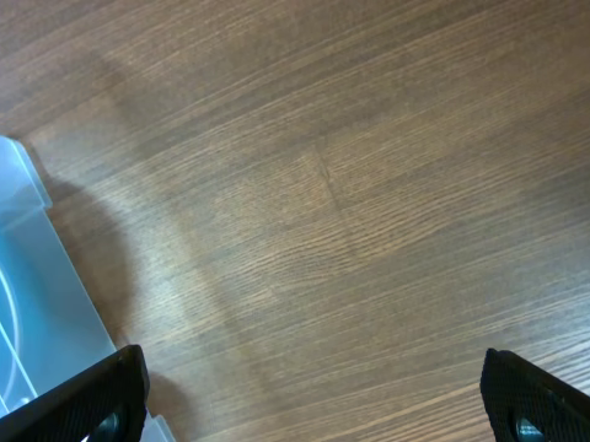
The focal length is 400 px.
### How far is the container at (x=21, y=333) in front of your fingers, counting only the direction they point?
14.0 cm

### Looking at the image, is the container at (x=21, y=333) situated on the gripper's left or right?
left

